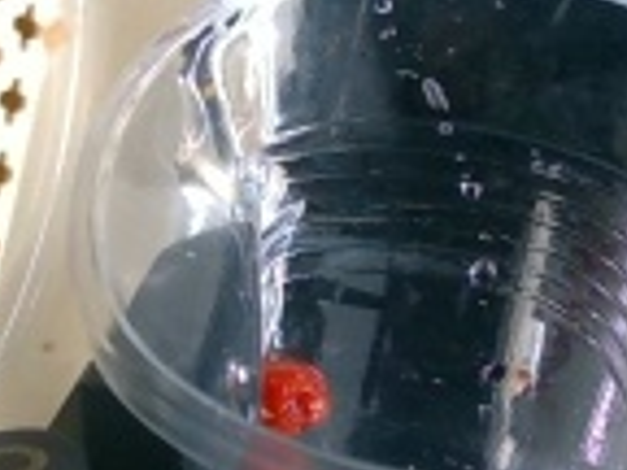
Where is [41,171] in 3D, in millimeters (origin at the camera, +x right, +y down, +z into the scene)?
(-47, -11, 169)

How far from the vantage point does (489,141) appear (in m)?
0.12

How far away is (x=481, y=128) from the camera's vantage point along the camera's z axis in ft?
0.39

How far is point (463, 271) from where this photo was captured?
5.12 inches

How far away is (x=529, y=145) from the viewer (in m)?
0.12

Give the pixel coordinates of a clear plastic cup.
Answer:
[476, 345]

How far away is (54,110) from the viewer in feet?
0.56

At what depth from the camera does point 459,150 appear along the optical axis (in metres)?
0.12

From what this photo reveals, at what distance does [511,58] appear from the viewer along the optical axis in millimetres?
110

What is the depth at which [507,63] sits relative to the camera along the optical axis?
0.362 ft
